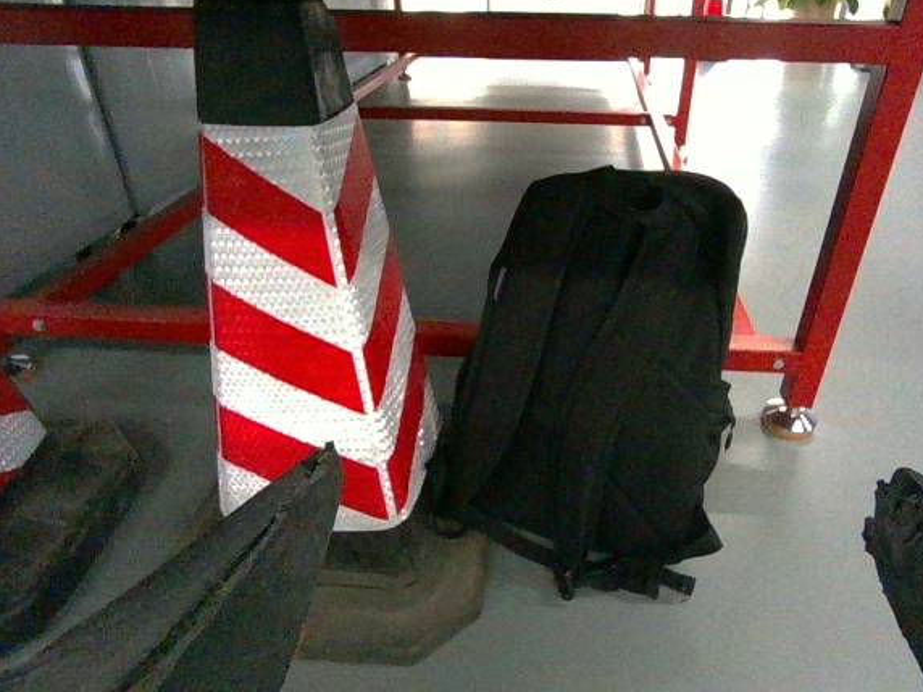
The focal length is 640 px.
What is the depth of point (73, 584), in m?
0.721
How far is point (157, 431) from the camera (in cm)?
96.9
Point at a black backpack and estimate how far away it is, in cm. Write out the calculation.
Location: (602, 386)
Endpoints: (567, 597), (608, 167)
Apparent size = √((608 − 567)² + (597 − 167)²) = 432 px
Actual size ≈ 47.4 cm
Distance from the camera = focal length × actual size / apparent size = 640 × 47.4 / 432 = 70.2 cm
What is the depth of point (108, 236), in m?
1.354
